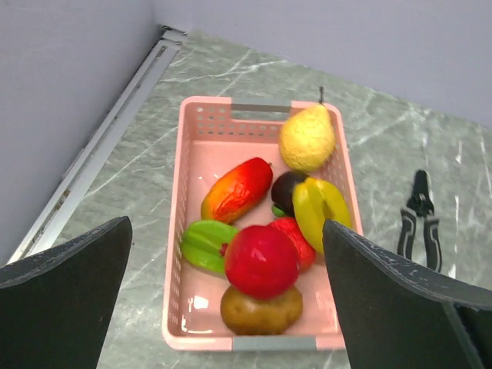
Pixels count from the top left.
What distance is the red apple from the camera at? No need to be exact. -> 310 millimeters.
Could you tell me the width of the red apple? No need to be exact. -> 72 millimeters.
